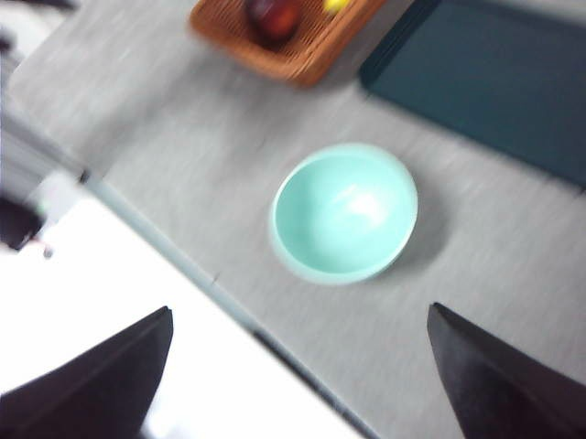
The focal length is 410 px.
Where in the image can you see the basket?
[302, 51]

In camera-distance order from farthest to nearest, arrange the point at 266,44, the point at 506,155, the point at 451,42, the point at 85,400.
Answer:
the point at 266,44 → the point at 451,42 → the point at 506,155 → the point at 85,400

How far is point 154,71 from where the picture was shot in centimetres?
55.9

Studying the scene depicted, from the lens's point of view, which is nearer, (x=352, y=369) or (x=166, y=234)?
(x=352, y=369)

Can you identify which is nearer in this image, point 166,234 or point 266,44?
point 166,234

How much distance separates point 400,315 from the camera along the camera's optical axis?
1.117ft

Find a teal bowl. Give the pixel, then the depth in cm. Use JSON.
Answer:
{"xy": [345, 212], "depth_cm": 39.1}

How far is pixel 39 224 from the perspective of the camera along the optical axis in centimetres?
50.5

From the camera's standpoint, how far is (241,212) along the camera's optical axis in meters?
0.429

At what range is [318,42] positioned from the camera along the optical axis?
1.318ft

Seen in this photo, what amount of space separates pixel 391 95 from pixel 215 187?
0.685ft

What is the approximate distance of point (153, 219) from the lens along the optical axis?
18.13 inches

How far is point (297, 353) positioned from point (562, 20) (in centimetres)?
39.8

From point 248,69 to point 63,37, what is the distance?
14.55 inches

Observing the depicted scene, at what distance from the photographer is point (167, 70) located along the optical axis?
0.552 meters

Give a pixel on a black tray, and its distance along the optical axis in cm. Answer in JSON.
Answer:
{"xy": [495, 82], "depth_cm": 39.0}

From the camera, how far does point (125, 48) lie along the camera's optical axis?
0.600 meters

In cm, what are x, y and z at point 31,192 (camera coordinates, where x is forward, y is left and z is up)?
(54.1, 35.0, 3.4)

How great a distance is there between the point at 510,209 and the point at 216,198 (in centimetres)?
28.4

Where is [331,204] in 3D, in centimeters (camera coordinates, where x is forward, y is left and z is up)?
(39.4, -3.0, 1.3)
